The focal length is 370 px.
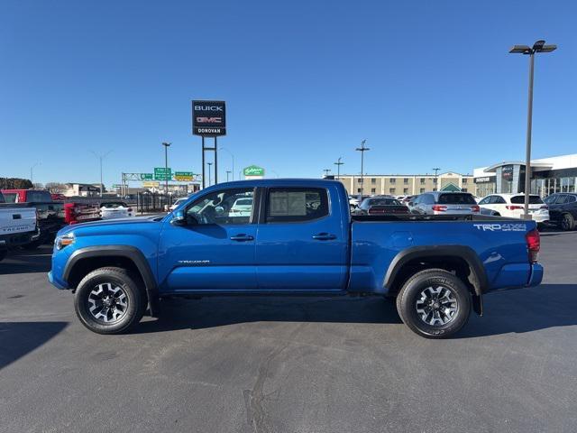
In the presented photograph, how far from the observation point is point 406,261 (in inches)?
170

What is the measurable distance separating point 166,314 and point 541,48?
1746 centimetres

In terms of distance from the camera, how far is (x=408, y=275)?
4641mm

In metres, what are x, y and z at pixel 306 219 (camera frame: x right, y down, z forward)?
(0.21, 0.04, 4.51)

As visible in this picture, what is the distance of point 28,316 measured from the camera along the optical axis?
5340 mm

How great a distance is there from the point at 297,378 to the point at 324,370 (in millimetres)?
305

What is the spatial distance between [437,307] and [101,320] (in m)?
4.08

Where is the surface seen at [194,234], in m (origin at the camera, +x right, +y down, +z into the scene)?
(-1.12, 0.22, 4.45)

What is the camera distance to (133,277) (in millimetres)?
4625

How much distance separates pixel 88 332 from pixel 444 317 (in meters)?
4.38

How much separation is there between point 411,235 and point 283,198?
158cm

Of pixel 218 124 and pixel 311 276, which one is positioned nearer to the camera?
pixel 311 276

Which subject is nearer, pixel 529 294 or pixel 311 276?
pixel 311 276

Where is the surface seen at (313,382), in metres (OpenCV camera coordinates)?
(0.23, 1.53, 3.46)

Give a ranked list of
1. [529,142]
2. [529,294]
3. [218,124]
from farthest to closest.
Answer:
[218,124]
[529,142]
[529,294]

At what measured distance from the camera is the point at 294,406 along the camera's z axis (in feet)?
10.1

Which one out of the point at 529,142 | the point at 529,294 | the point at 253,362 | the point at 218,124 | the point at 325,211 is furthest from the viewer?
the point at 218,124

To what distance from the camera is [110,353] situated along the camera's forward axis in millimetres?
4082

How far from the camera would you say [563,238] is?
47.2 feet

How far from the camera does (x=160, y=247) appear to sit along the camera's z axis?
4453mm

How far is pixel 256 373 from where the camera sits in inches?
142

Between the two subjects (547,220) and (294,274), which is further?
(547,220)

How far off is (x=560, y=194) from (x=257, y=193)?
769 inches
